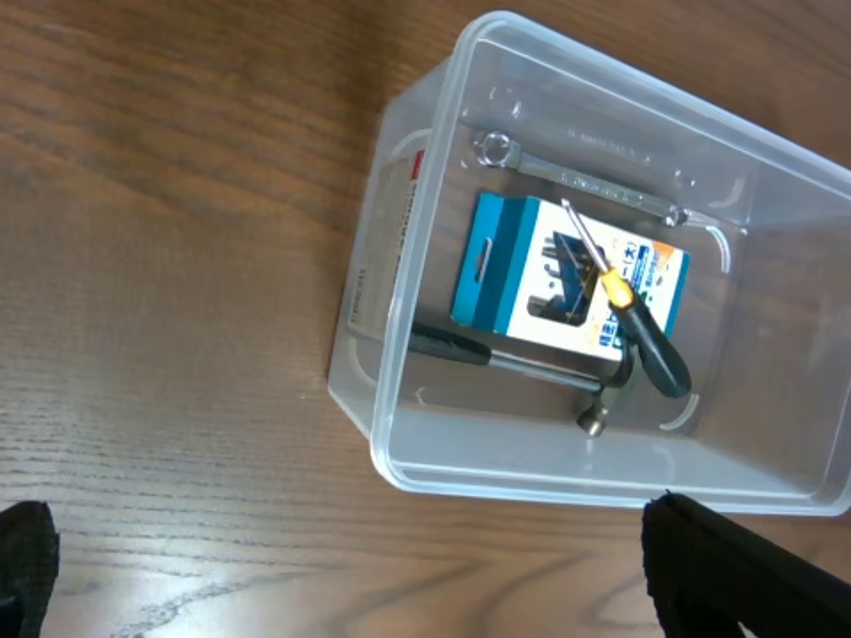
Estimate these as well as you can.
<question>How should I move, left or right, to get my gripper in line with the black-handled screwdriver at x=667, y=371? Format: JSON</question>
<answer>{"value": "right"}</answer>
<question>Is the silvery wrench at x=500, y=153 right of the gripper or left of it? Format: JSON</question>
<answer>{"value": "right"}</answer>
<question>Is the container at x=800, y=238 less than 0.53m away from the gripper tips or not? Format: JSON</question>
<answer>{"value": true}</answer>
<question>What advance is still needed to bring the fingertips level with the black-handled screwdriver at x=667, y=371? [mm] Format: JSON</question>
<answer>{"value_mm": 224}</answer>
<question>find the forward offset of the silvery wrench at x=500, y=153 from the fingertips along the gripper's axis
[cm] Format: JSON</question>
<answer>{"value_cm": 26.8}</answer>
